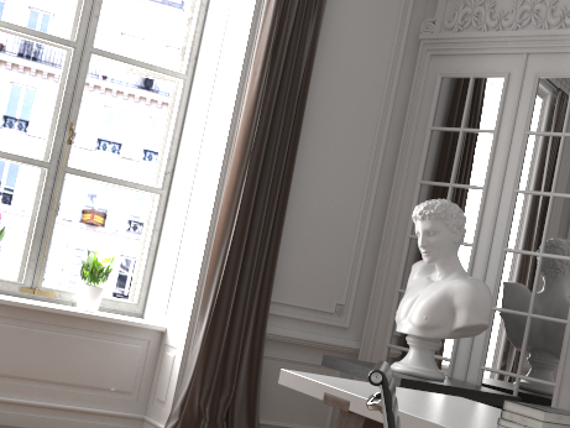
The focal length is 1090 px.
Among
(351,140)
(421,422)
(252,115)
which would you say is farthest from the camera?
(351,140)

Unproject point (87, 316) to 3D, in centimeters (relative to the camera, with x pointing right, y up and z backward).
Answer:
(-113, -58, -624)

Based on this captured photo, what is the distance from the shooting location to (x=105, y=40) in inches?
376

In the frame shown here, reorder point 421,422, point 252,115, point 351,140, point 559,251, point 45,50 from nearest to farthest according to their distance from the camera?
point 421,422
point 559,251
point 252,115
point 351,140
point 45,50

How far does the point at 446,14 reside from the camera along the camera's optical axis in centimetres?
667

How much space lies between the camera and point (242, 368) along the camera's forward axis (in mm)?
6235

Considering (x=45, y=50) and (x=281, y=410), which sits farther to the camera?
(x=45, y=50)

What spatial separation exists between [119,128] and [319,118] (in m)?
3.45

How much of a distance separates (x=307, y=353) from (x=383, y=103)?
161 centimetres

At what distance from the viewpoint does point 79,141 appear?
9480 mm

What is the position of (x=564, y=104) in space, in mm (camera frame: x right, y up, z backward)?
(1531, 599, -5962)

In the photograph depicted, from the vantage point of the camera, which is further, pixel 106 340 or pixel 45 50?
pixel 45 50

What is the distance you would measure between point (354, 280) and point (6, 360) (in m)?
2.10

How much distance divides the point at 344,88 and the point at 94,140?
352 cm

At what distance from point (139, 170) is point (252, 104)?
3583mm

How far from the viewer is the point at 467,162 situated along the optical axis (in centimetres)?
636

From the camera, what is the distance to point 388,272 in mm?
6624

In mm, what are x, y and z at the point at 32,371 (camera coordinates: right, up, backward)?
(-1417, -886, -6164)

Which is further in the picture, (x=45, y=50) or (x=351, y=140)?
(x=45, y=50)

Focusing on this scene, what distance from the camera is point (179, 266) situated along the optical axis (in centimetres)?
650

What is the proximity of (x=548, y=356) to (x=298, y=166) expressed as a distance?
1841mm

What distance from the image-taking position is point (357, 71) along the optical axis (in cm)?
667

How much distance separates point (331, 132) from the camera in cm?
660
